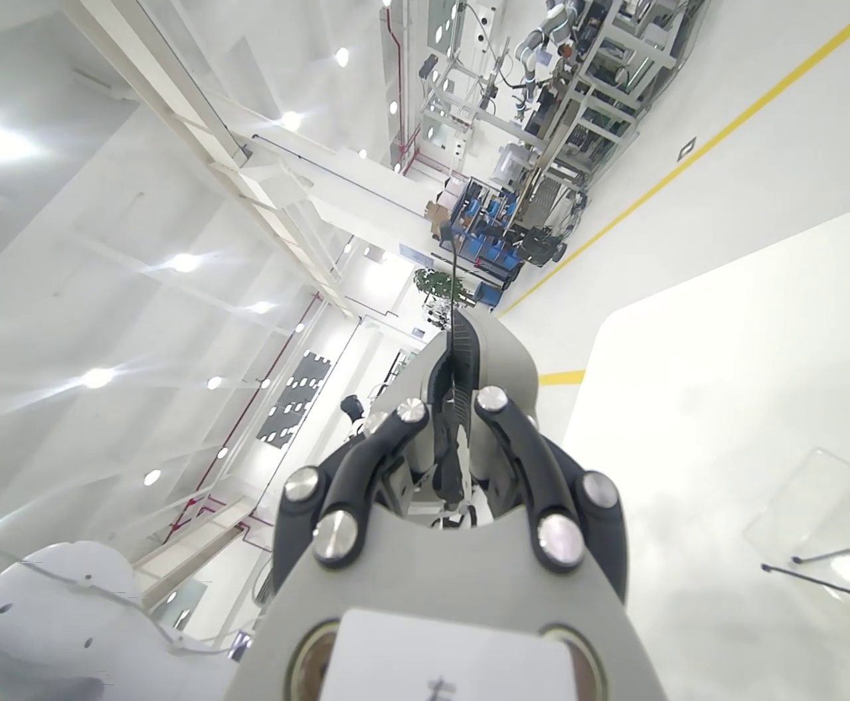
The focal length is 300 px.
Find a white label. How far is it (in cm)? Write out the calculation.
Pixel: (385, 656)
Edges: (332, 654), (570, 654)
Size in the image = 570 − 332 = 238 px
True size ≈ 3.6 cm
Distance = focal length × true size / size in the image = 300 × 3.6 / 238 = 4.5 cm
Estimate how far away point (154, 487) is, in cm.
492.9
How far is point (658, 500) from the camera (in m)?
0.36
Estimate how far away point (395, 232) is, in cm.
494.6
